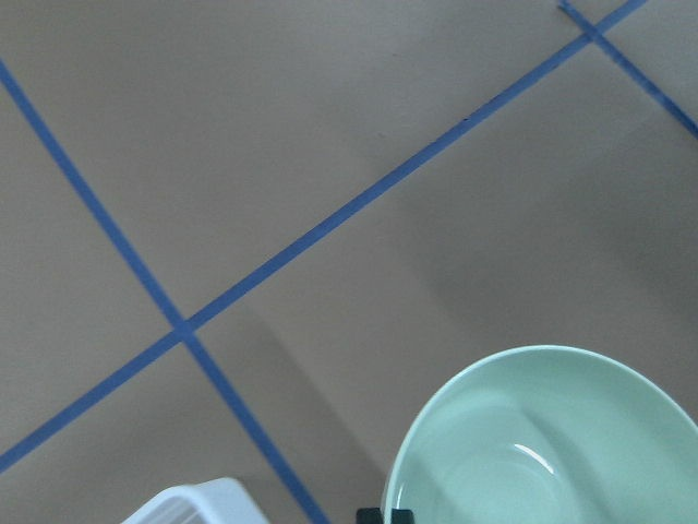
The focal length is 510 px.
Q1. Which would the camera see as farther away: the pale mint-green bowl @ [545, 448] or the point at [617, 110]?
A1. point at [617, 110]

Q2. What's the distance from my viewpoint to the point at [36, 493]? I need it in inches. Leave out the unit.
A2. 13.7

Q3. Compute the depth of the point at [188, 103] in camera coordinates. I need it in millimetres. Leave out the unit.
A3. 415

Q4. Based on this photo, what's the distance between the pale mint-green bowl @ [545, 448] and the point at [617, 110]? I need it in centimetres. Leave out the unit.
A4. 29.5

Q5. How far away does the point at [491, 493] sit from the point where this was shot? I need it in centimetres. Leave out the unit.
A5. 22.4

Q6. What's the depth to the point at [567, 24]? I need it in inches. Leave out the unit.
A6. 16.5

